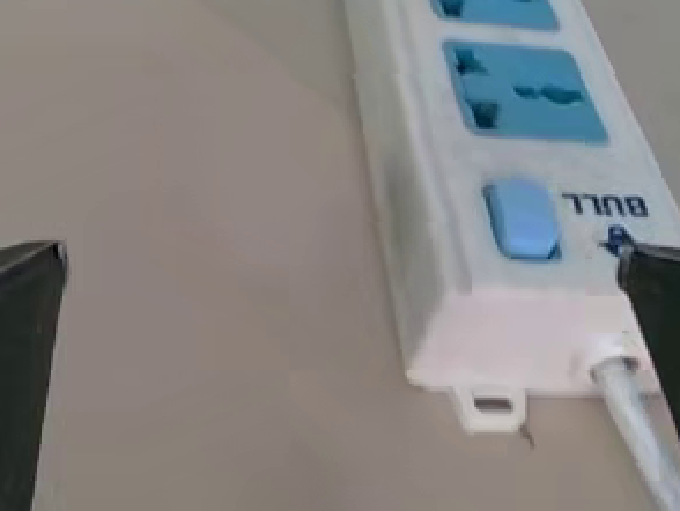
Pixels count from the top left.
Is the spot at pixel [299, 89] nearer the camera than the spot at pixel [597, 75], or is it the reverse? The spot at pixel [597, 75] is closer.
Is the spot at pixel [385, 19] nearer the camera than the spot at pixel [392, 456], or is it the reverse? The spot at pixel [392, 456] is closer.
Is the spot at pixel [211, 35] nearer the camera than the spot at pixel [558, 347], or is it the reverse? The spot at pixel [558, 347] is closer.
Estimate how far the spot at pixel [558, 347] lies from the spot at pixel [299, 89] in the physical scene. 12.1 centimetres or so.
How far does the camera sit from the spot at pixel [565, 435]? Estimated at 21.7 centimetres.
